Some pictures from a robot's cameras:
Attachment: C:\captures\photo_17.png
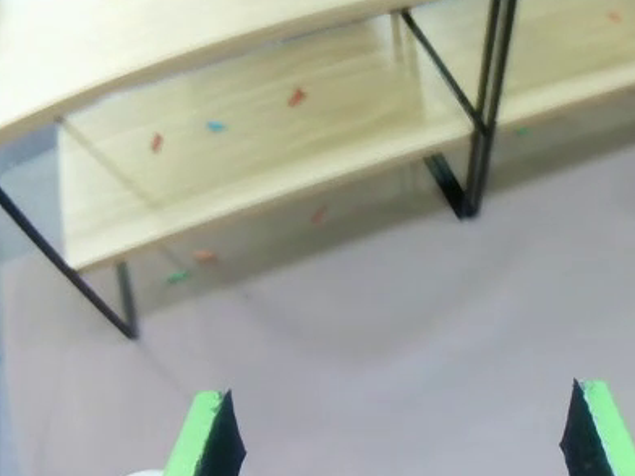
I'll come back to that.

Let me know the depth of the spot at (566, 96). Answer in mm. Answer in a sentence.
The spot at (566, 96) sits 534 millimetres from the camera.
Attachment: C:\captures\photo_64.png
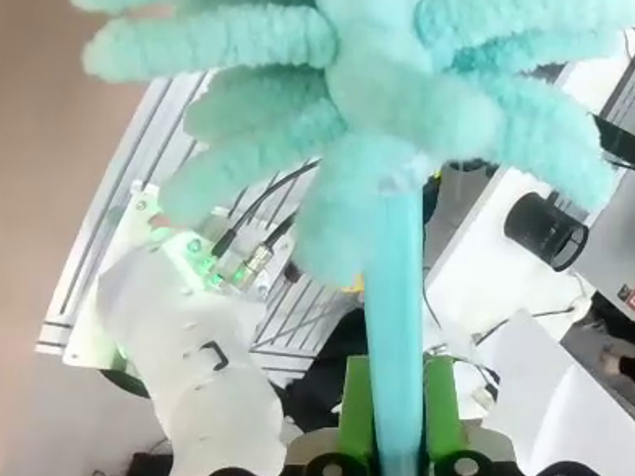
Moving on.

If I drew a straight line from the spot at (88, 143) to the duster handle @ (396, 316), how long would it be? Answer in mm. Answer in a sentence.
From the spot at (88, 143) to the duster handle @ (396, 316) it is 362 millimetres.
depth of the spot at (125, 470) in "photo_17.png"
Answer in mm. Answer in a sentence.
The distance from the camera to the spot at (125, 470) in "photo_17.png" is 565 millimetres.
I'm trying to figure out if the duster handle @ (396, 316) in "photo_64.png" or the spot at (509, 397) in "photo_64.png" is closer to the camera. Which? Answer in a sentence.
Looking at the duster handle @ (396, 316) in "photo_64.png" and the spot at (509, 397) in "photo_64.png", what sits nearer the lens is the duster handle @ (396, 316) in "photo_64.png".
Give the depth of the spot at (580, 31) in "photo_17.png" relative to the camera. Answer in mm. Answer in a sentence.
The distance from the camera to the spot at (580, 31) in "photo_17.png" is 580 millimetres.
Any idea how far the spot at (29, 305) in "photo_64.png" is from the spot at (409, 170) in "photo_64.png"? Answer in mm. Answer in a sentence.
Between the spot at (29, 305) in "photo_64.png" and the spot at (409, 170) in "photo_64.png", the distance is 441 millimetres.
